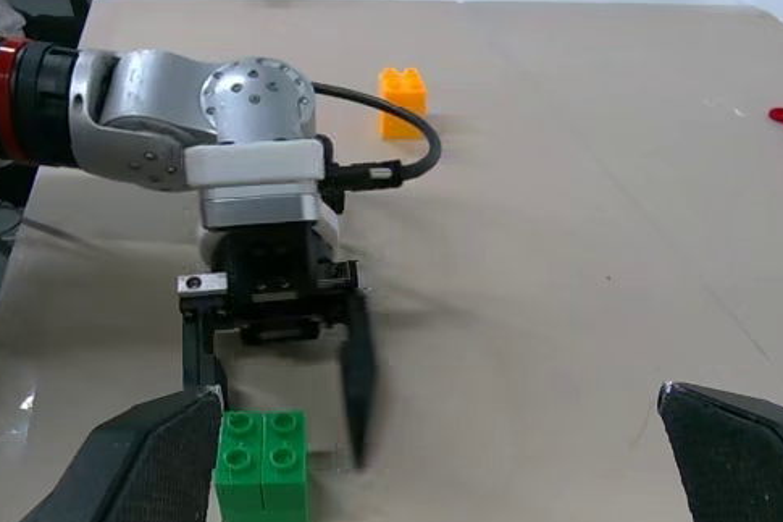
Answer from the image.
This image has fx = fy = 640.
Which side of the orange-yellow cube located at (401, 89) would I tap, left or right as seen in the image, to move it farther from the green cube located at (283, 475)?
left
Looking at a see-through print of this image from behind, is the orange-yellow cube located at (401, 89) to the right or left of the green cube located at (283, 475)?
left
If the camera may only move in a straight line, which of the orange-yellow cube located at (401, 89) or the green cube located at (283, 475) is the shorter trip to bump?
the green cube
Would a line sliding down from the top of the photo reach the orange-yellow cube located at (401, 89) before the green cube located at (283, 475)?
yes
